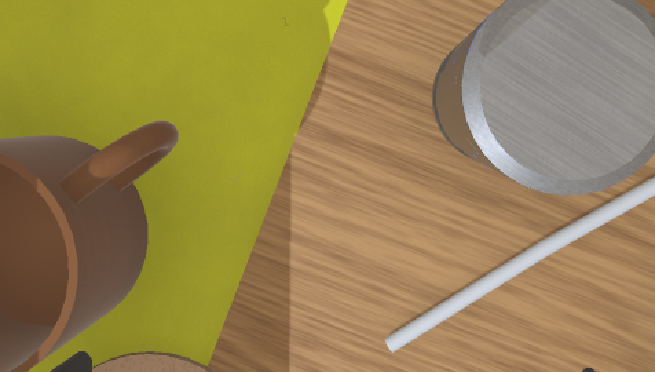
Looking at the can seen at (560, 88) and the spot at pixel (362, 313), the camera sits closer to the can seen at (560, 88).
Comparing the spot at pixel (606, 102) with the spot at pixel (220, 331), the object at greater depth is the spot at pixel (220, 331).
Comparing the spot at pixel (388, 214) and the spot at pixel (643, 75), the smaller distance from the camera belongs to the spot at pixel (643, 75).
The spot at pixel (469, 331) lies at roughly 332 mm from the camera.
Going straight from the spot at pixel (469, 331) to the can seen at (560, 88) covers 165 mm.
